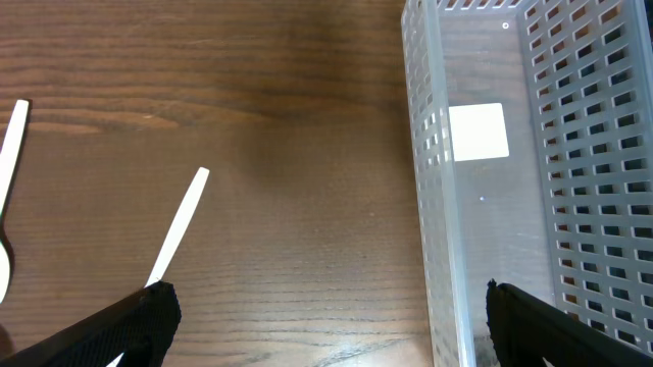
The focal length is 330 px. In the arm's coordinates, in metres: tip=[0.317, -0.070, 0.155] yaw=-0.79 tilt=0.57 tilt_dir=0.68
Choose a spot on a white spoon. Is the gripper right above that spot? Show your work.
White spoon: at (10, 152)
Spot straight below the gripper: (314, 249)
Error right in the picture: about -0.237 m
Error up in the picture: about 0.074 m
Picture right, in the arm's axes = (cos(yaw), sin(yaw)) = (cos(-0.79), sin(-0.79)) = (0.704, -0.710)
Picture up, in the arm's axes = (-sin(yaw), cos(yaw)) = (0.710, 0.704)
Move = error right * picture right + error up * picture up = -0.237 * (0.704, -0.710) + 0.074 * (0.710, 0.704) = (-0.114, 0.220) m
Goal = tip + move = (0.317, -0.070) + (-0.114, 0.220) = (0.203, 0.150) m
Length of the move = sqrt((-0.114)^2 + 0.220^2) = 0.248 m
Lined up (within 0.02 m)? 0.248 >= 0.02, so no
